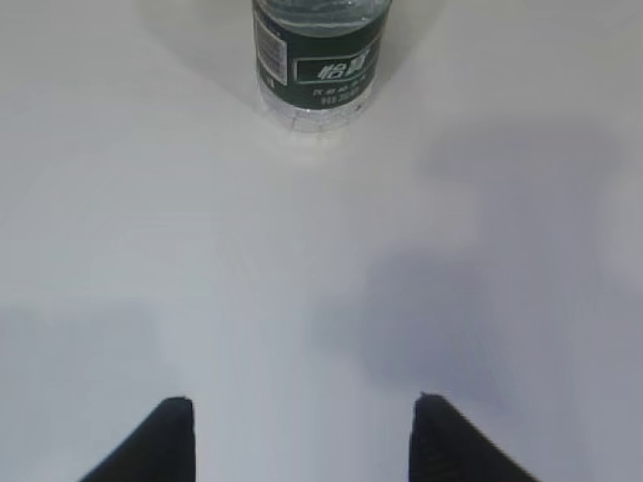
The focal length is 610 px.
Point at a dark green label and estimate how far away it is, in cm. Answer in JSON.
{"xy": [316, 56], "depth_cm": 26.1}
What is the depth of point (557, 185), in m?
0.319
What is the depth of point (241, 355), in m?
0.293
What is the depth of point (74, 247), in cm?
30.9
